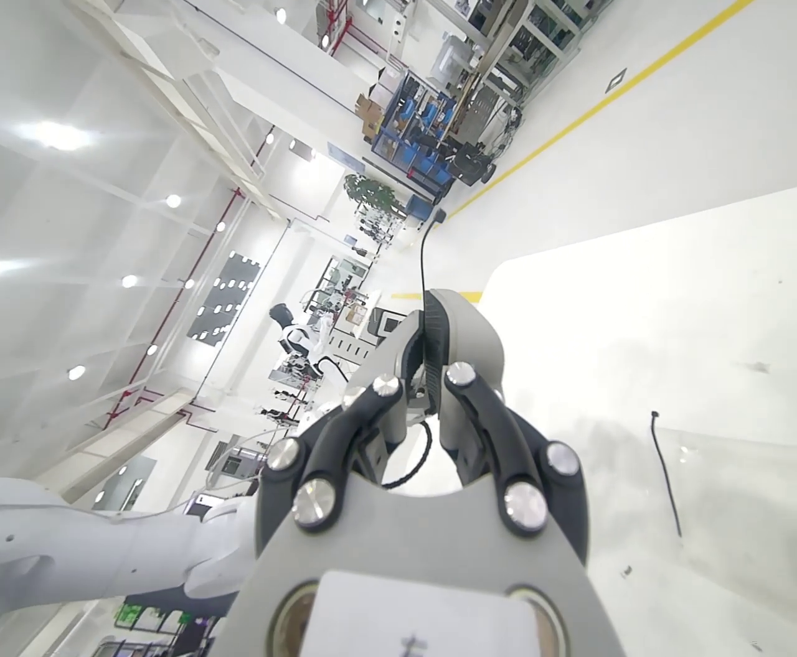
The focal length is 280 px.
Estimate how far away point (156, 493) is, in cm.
493.2
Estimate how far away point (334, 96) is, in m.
4.219
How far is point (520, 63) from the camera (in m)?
3.334
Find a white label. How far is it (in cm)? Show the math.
Pixel: (422, 616)
Edge pixels: (311, 614), (536, 614)
Size in the image = 536 − 311 = 225 px
Physical size ≈ 3.5 cm
Distance from the camera = focal length × physical size / size in the image = 280 × 3.5 / 225 = 4.4 cm
